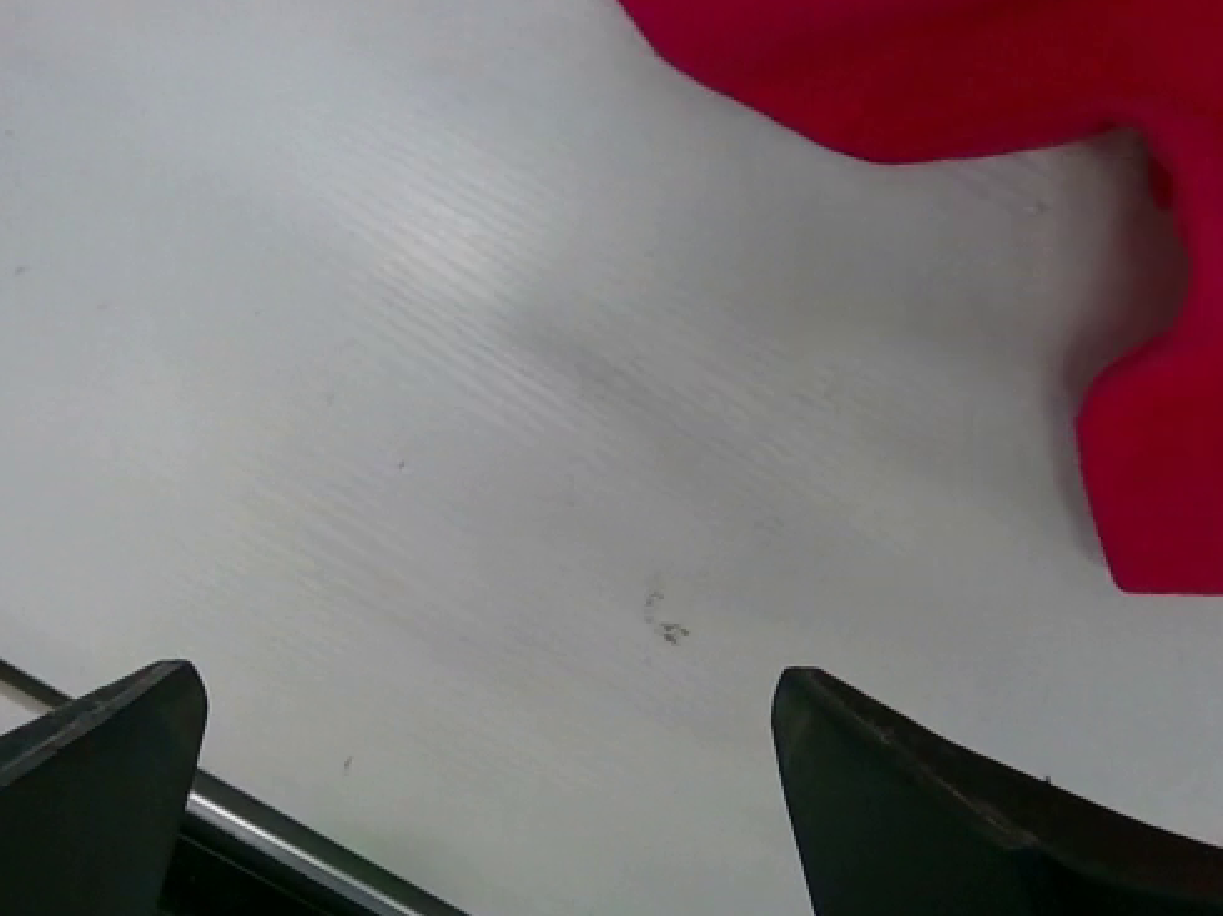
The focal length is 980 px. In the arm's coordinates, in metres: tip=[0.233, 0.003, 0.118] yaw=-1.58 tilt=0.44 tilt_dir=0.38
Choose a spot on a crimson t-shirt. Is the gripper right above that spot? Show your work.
Crimson t-shirt: at (1209, 258)
Where the gripper would land: (578, 445)
Offset right in the picture ≈ 0.119 m
Offset up in the picture ≈ 0.054 m
Picture right, in the arm's axes = (cos(yaw), sin(yaw)) = (cos(-1.58), sin(-1.58)) = (-0.009, -1.000)
Picture up, in the arm's axes = (-sin(yaw), cos(yaw)) = (1.000, -0.009)
Move = offset right * picture right + offset up * picture up = 0.119 * (-0.009, -1.000) + 0.054 * (1.000, -0.009) = (0.053, -0.119) m
Goal = tip + move = (0.233, 0.003) + (0.053, -0.119) = (0.286, -0.116) m
Length of the move = sqrt(0.053^2 + (-0.119)^2) = 0.130 m
Lined up (within 0.02 m)? 0.130 >= 0.02, so no
